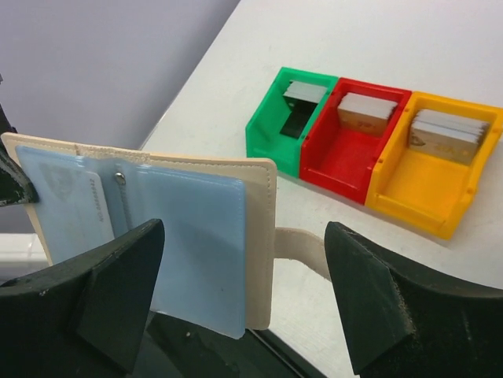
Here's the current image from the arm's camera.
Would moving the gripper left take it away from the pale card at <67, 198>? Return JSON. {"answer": false}
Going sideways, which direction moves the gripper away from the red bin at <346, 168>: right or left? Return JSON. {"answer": "left"}
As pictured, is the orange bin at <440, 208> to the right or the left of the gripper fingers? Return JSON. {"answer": "right"}
